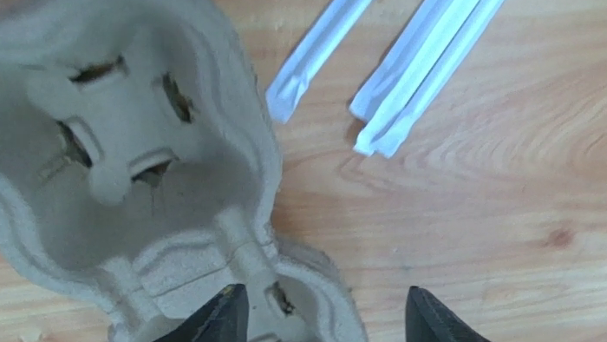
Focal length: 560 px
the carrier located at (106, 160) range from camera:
9.3 inches.
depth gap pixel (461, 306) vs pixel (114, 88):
3.5 inches.
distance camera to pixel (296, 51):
9.7 inches.
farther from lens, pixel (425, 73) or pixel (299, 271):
Pixel (425, 73).
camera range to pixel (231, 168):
8.5 inches.
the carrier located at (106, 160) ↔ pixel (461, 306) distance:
8.1 inches.
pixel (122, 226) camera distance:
8.6 inches.
